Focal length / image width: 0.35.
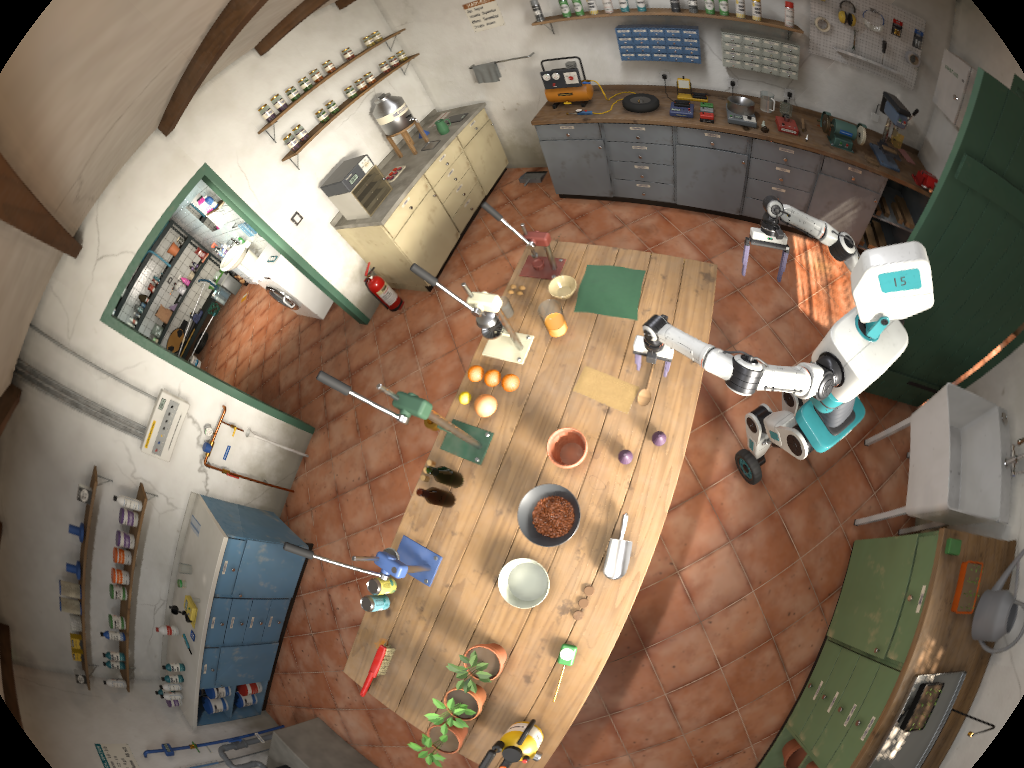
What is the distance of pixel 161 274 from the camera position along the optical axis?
4023 mm

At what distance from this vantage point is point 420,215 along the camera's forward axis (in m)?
2.582

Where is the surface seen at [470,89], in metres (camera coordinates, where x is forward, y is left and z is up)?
(2.642, 0.398, 2.823)

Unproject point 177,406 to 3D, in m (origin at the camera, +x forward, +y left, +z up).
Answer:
(1.624, 2.165, -0.146)

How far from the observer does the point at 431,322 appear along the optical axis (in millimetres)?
2877

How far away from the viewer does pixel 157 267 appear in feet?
12.945

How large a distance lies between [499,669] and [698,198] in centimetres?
314.5

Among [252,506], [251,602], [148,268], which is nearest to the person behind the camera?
[251,602]

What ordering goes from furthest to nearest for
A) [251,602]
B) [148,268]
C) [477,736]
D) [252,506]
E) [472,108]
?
[148,268]
[472,108]
[252,506]
[251,602]
[477,736]

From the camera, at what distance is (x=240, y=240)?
3.506 m

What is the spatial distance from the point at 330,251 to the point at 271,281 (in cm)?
87.7

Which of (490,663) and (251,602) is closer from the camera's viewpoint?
(490,663)

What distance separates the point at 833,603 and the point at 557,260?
2.443 meters

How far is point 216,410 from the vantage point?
6.463ft

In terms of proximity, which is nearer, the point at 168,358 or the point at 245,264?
the point at 168,358

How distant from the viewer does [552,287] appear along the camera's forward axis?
1480mm

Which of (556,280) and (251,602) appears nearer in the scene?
(556,280)

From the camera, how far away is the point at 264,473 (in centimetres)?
242.4

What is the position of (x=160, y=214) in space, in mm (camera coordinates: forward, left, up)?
(1261, 2128, 1026)

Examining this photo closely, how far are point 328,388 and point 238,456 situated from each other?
3.453 feet

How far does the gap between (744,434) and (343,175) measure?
121.68 inches

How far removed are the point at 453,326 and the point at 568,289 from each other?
147.5cm

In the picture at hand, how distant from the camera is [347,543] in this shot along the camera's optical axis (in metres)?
2.303
